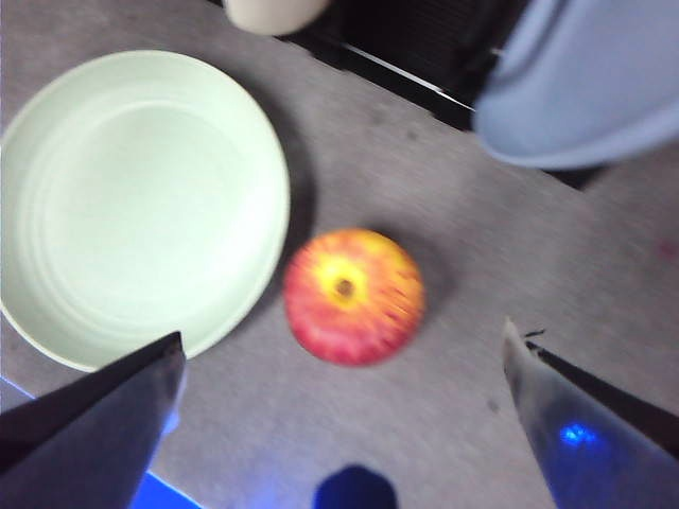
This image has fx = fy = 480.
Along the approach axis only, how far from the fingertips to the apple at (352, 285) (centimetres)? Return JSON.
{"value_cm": 9.5}
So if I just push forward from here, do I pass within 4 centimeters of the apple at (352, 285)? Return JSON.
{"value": true}
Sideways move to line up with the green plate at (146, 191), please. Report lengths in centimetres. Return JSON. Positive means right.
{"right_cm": -13.2}
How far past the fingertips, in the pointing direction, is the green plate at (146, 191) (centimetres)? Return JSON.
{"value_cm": 19.6}
